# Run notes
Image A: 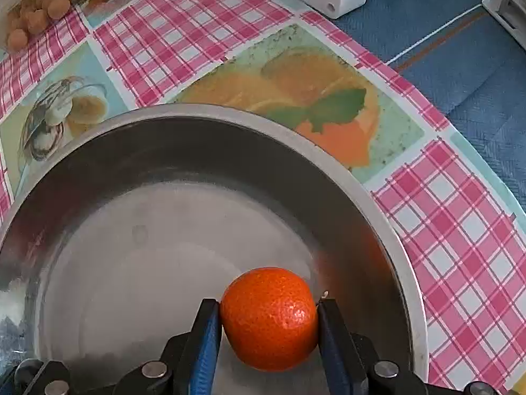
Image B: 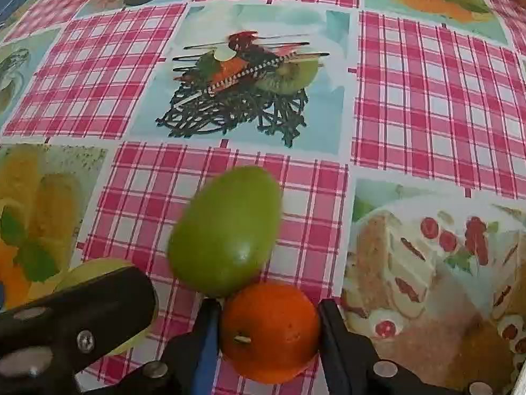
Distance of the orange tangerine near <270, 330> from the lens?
Somewhere near 9.9 centimeters.
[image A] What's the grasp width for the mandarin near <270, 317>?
Something like 3.4 centimeters.
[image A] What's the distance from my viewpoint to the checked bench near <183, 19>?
Looks like 20.4 centimeters.
